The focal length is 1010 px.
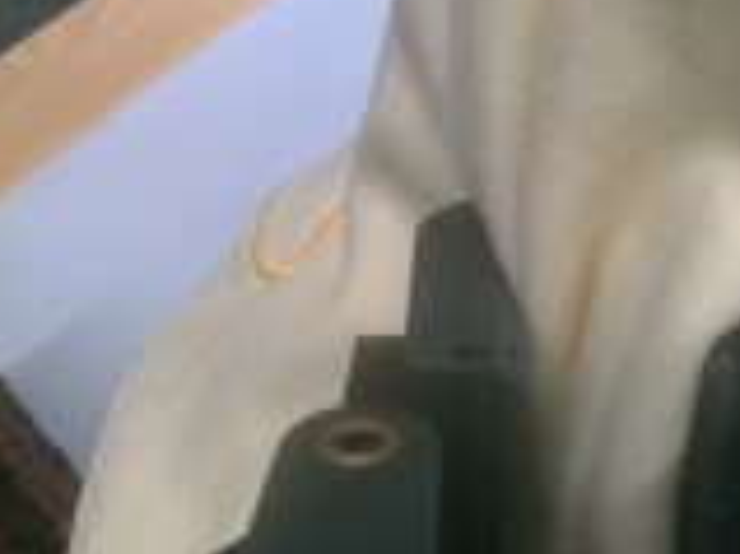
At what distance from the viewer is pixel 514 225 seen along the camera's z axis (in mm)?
89

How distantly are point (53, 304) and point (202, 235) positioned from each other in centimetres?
6.9

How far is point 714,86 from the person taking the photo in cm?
7.4

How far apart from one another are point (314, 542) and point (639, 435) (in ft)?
0.102

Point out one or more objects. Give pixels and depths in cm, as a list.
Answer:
- cloth [686, 86]: 7.5 cm

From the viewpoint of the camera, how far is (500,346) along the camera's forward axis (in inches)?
3.18

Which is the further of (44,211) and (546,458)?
(44,211)

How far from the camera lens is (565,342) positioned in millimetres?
87

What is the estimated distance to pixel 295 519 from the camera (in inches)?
2.61

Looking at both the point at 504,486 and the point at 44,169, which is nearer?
the point at 504,486

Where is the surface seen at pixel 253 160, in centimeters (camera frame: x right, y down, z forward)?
(-5.3, -5.4, 47.1)

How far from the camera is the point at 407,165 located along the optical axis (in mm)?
126

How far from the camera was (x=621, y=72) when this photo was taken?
0.253 ft

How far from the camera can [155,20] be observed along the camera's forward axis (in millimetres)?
550

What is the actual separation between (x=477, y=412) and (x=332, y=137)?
15.83 inches

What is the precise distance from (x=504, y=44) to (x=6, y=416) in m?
0.246

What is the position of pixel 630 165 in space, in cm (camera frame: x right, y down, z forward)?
(2.1, -0.9, 8.0)

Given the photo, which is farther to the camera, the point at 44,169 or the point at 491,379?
the point at 44,169
